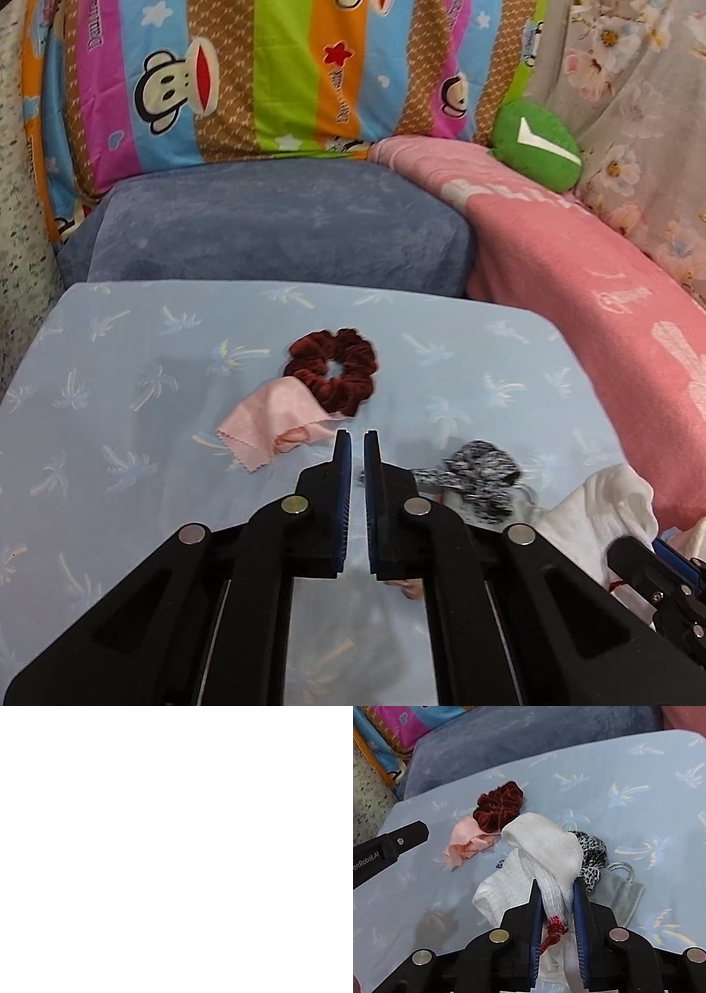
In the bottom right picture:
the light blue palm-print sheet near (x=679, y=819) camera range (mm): 234
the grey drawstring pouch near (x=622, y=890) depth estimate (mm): 214
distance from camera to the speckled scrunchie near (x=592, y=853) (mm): 225
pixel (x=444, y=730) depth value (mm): 752
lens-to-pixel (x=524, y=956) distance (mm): 73
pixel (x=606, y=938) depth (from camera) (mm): 75
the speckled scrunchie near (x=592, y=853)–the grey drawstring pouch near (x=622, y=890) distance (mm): 44
